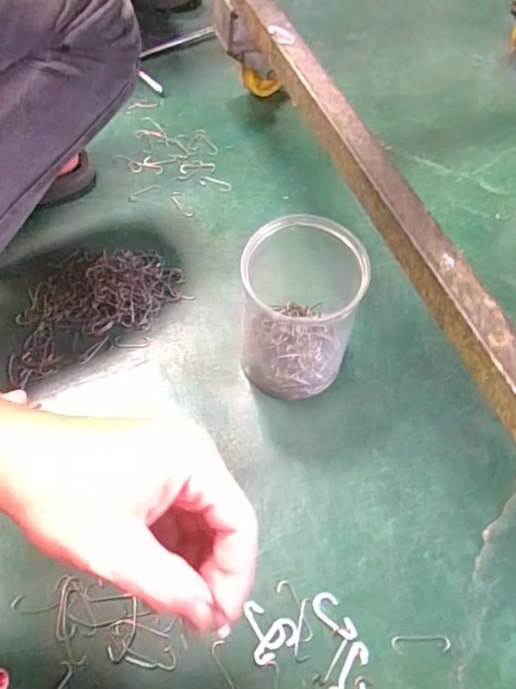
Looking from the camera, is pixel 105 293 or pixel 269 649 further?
pixel 105 293

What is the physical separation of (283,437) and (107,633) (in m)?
0.20

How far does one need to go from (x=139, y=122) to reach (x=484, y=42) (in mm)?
617

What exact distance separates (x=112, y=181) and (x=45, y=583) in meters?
0.46

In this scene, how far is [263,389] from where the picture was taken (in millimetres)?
497

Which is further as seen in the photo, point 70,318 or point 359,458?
point 70,318

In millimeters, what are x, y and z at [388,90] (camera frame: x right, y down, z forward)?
(198, -386, 810)

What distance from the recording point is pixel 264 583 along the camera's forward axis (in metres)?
0.41

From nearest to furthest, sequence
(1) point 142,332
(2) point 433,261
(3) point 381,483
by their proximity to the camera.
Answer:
(2) point 433,261 → (3) point 381,483 → (1) point 142,332

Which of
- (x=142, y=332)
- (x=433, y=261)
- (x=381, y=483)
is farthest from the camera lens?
(x=142, y=332)

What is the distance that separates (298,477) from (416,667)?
0.16 m

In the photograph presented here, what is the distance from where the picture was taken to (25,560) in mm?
408

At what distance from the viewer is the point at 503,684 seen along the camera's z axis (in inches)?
14.83

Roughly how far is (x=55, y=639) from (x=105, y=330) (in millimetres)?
273

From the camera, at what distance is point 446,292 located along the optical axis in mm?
366

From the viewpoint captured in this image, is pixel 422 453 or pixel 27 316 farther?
pixel 27 316

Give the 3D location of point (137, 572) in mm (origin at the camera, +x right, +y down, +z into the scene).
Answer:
(-46, 86, 202)

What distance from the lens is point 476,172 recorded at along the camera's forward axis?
0.71 m

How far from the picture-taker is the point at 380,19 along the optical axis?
0.95m

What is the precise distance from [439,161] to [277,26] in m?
0.28

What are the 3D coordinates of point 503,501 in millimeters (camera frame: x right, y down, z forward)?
(207, 132, 450)

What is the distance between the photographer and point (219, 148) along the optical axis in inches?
27.96

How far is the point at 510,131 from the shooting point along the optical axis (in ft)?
2.52
